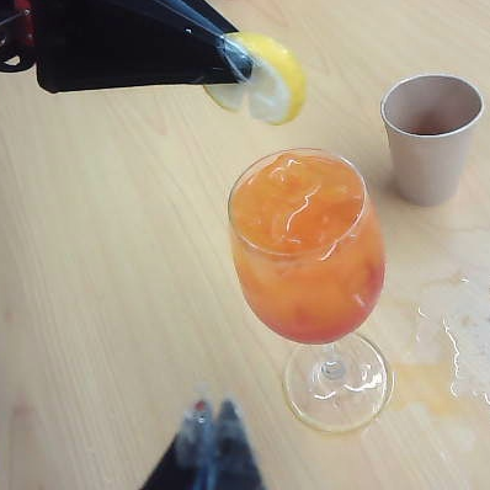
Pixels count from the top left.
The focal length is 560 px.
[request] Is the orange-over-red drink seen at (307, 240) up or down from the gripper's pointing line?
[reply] down
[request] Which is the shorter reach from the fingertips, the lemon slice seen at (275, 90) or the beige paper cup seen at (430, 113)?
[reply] the lemon slice
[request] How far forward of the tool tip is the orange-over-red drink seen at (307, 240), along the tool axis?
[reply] 0.134 m
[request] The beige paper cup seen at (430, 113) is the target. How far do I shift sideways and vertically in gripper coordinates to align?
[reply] 0.137 m right and 0.110 m down
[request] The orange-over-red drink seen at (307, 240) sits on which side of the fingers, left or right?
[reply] right
